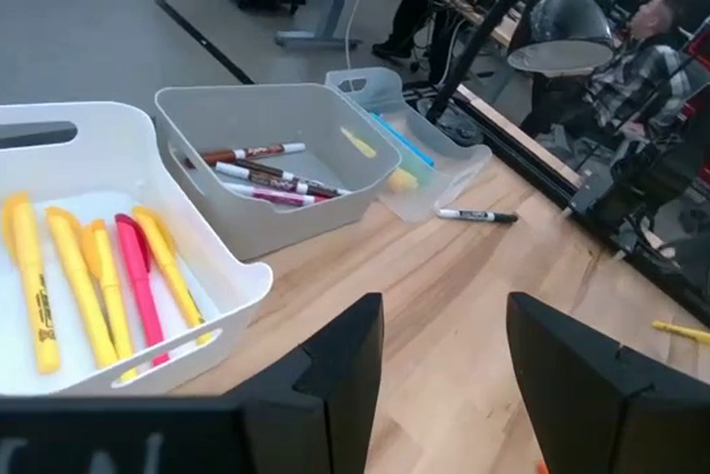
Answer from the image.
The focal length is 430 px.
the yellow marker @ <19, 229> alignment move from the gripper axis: left: 10.7 inches / down: 1.3 inches
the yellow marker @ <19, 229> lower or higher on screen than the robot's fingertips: higher
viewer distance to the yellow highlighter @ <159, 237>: 12.6 inches
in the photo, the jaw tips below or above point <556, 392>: above
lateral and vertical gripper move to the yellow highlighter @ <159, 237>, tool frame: left: 7.8 inches / down: 2.0 inches
